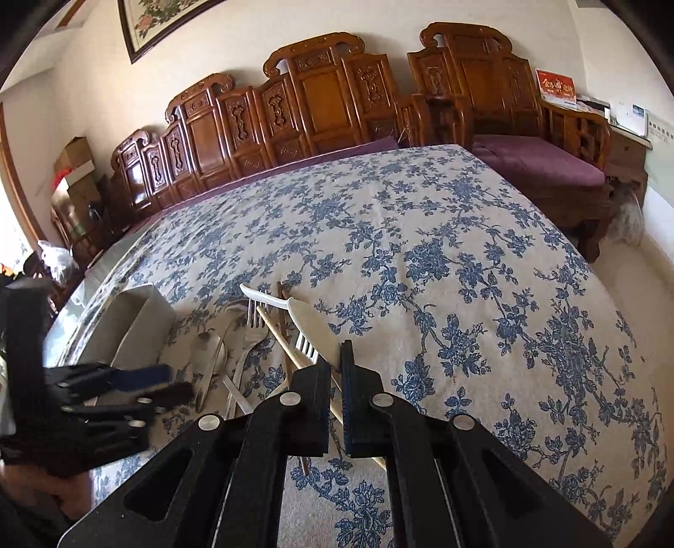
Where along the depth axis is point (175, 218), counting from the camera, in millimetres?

Around 673 millimetres

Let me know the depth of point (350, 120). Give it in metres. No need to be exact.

Around 1.07 metres

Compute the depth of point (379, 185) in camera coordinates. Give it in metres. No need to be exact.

Around 0.43 metres

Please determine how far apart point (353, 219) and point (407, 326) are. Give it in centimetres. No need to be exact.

Around 20 centimetres

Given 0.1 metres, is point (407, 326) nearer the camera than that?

No

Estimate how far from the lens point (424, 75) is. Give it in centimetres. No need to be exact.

Around 89 centimetres

